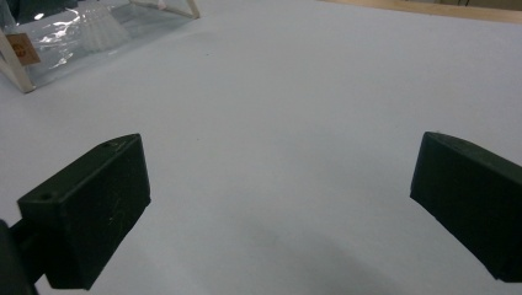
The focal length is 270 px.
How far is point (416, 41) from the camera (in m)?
0.275
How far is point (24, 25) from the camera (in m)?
0.462
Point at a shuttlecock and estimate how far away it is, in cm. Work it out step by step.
Position in the image: (101, 31)
Endpoints: (80, 30), (117, 21)
Apparent span = √((117 - 80)² + (30 - 21)²) = 38 px
Real span ≈ 6.1 cm
Depth = focal length · real span / apparent span = 270 · 6.1 / 38 = 43.3 cm
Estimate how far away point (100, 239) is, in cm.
6.4
